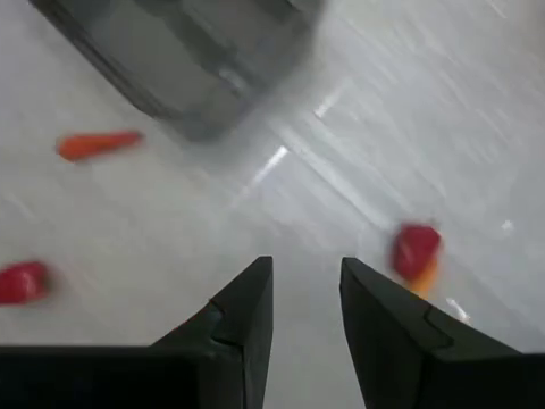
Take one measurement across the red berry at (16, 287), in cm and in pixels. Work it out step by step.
Real size ≈ 2.5 cm
Edge pixels: (15, 264), (18, 304)
Apparent size = √((18 - 15)² + (304 - 264)²) = 40 px
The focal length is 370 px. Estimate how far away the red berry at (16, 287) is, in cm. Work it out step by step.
Distance = focal length × real size / apparent size = 370 × 2.5 / 40 = 23.1 cm
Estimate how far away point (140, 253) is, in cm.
25.0
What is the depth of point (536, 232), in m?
0.250
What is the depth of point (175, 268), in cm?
24.9
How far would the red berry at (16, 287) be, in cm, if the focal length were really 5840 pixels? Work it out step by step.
Distance = focal length × real size / apparent size = 5840 × 2.5 / 40 = 365.0 cm
